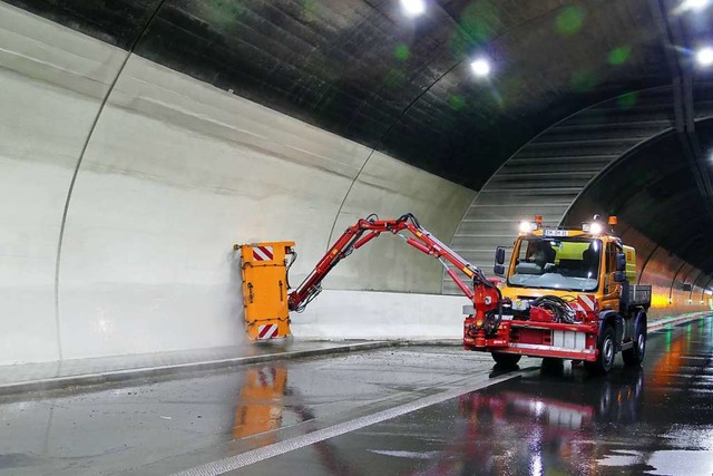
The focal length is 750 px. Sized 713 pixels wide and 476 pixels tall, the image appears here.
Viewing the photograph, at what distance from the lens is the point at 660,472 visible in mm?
6258

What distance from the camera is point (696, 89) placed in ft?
68.0

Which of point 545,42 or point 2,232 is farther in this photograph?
point 545,42

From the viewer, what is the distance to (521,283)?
1398cm

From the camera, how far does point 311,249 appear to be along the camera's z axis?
18125 mm

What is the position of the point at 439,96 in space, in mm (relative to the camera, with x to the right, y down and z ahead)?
(2005, -3417, 18000)

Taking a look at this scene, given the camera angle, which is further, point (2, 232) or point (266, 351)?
point (266, 351)

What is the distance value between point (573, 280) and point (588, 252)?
655mm

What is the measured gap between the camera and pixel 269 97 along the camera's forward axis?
46.8 feet

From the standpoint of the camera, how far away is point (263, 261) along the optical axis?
15.8m

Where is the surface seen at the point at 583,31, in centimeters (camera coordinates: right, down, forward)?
(510, -464, 1678)

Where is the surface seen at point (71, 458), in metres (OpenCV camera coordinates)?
(-2.47, 1.91, 6.46)

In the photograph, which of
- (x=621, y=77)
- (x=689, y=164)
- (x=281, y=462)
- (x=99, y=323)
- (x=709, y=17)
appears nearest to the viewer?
(x=281, y=462)

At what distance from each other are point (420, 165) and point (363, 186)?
229 centimetres

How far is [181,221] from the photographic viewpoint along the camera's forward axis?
558 inches

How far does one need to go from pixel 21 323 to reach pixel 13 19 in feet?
14.7

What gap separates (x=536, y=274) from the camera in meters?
14.1

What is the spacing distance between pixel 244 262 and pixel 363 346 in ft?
11.4

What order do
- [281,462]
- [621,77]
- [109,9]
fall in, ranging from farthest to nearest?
[621,77] → [109,9] → [281,462]

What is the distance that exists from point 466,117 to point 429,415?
12443 millimetres

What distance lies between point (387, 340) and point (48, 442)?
40.1 feet

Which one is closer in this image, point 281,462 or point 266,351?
point 281,462

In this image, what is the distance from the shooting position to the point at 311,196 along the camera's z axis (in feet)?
57.0
